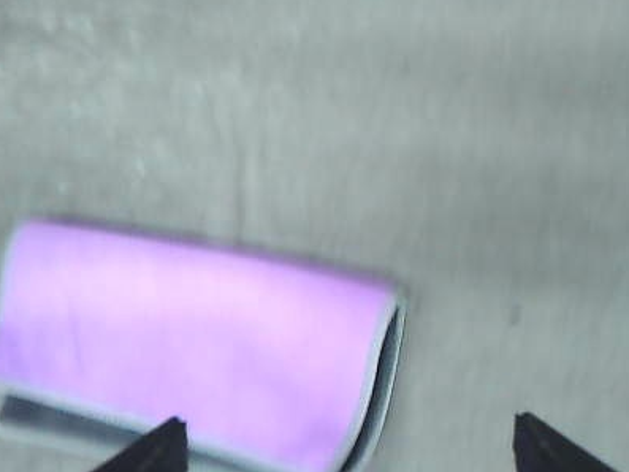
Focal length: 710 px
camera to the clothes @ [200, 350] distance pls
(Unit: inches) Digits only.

15.8

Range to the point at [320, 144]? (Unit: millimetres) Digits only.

431

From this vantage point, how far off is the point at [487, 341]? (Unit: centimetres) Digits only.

38.0

